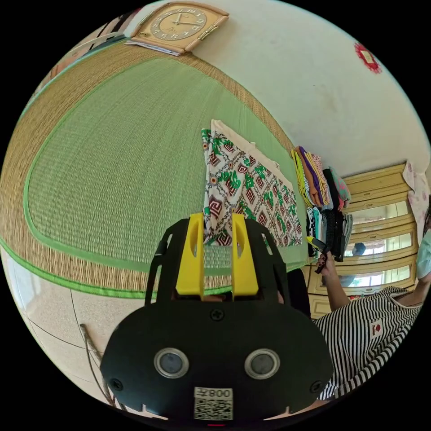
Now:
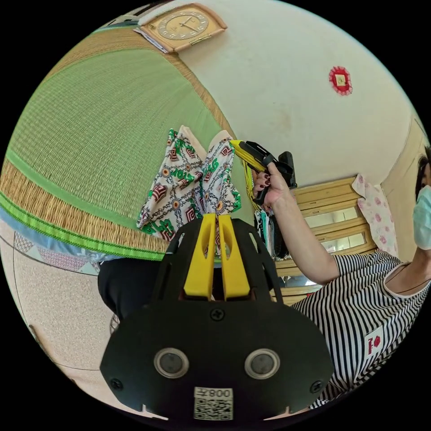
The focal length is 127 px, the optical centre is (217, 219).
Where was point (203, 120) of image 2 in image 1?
[244, 116]
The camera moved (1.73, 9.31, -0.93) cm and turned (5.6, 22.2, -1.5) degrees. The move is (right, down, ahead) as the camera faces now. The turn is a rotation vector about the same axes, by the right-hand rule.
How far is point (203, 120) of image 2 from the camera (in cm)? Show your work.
In image 1: (244, 116)
Lens distortion: too large to triangulate
Depth ≈ 57.8 cm
